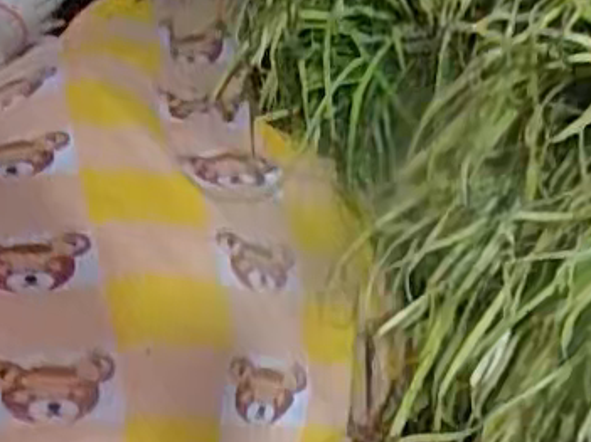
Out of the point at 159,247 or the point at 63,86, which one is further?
the point at 63,86

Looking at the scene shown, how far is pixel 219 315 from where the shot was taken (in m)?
0.823

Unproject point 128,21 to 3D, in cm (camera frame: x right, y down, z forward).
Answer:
(-17.5, -20.8, 106.1)

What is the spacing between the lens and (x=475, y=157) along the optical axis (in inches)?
32.42

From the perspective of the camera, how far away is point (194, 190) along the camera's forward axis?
2.870ft

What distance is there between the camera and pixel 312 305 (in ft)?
3.267

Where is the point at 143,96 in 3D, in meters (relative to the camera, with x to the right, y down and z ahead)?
(-0.144, -0.117, 0.959)

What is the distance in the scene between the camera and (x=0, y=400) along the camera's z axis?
690mm

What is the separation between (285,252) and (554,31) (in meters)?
0.302

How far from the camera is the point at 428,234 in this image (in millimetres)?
844

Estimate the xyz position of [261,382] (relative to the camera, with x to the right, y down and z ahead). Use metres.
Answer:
(-0.029, 0.136, 0.847)

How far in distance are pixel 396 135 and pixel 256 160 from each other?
0.150m

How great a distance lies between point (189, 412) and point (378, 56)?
364mm

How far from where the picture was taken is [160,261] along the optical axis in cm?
82.6

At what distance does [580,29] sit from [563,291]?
7.15 inches

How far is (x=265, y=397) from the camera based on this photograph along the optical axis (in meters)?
0.845

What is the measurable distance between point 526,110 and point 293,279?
252 mm

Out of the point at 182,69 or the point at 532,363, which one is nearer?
the point at 532,363

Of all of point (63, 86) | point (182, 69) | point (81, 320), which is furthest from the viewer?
point (182, 69)

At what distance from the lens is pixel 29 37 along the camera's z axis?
3.754ft

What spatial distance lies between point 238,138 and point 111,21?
0.213 meters

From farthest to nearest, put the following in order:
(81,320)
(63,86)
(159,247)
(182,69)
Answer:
(182,69)
(63,86)
(159,247)
(81,320)
